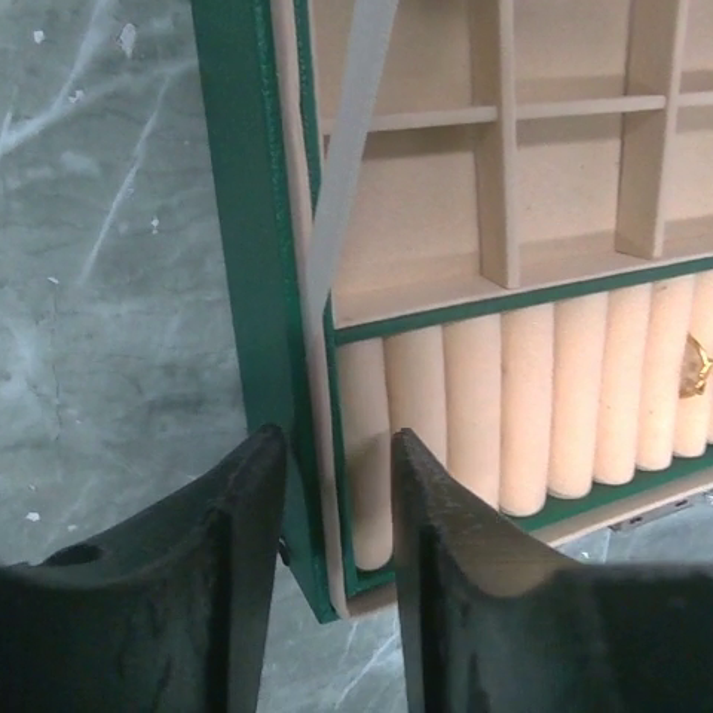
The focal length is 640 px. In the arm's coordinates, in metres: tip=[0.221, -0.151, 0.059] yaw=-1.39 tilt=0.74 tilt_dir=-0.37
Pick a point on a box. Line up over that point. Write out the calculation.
Box: at (655, 181)
Where the gripper would land: (337, 435)
Offset right in the image ≈ 0.095 m
Offset up in the image ≈ 0.058 m
Image right, in the arm's axes = (cos(yaw), sin(yaw)) = (cos(-1.39), sin(-1.39)) = (0.180, -0.984)
Image up, in the arm's axes = (-sin(yaw), cos(yaw)) = (0.984, 0.180)
Move = offset right * image right + offset up * image up = 0.095 * (0.180, -0.984) + 0.058 * (0.984, 0.180) = (0.074, -0.083) m
Target = tip + move = (0.221, -0.151) + (0.074, -0.083) = (0.295, -0.234) m
Length of the move = sqrt(0.074^2 + (-0.083)^2) = 0.111 m
Lined up before the move (within 0.02 m)? 0.111 >= 0.02, so no
